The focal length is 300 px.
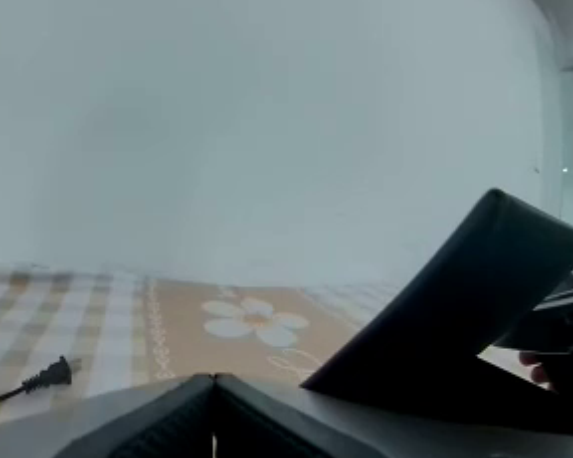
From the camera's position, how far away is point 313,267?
726mm

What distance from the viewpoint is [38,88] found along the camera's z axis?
0.390 m

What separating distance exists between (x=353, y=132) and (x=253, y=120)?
266 millimetres

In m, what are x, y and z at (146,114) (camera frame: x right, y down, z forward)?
(-0.255, -0.219, 0.498)

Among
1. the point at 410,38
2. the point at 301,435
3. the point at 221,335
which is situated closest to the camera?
the point at 301,435

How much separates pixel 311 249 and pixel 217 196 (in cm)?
26.0

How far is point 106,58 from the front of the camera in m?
0.445

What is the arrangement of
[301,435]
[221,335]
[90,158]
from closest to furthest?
[301,435], [221,335], [90,158]

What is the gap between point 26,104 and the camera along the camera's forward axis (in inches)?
15.10

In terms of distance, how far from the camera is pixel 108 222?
1.599 ft

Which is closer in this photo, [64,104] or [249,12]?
[64,104]

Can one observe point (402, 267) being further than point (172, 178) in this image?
Yes

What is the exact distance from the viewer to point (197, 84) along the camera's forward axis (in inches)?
21.22

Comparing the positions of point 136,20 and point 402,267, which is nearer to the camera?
point 136,20

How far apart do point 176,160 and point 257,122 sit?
0.629 ft

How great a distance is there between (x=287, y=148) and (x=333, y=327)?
0.381 metres

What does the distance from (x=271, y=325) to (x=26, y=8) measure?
738 millimetres

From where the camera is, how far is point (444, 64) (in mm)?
910

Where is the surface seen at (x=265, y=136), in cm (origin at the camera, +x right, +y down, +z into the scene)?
(-4.0, -19.6, 62.4)

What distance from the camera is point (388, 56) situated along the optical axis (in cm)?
78.0

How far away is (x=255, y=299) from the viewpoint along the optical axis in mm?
562

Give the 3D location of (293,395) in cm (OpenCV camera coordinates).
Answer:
(0.4, 5.5, 9.3)

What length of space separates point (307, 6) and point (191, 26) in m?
0.300
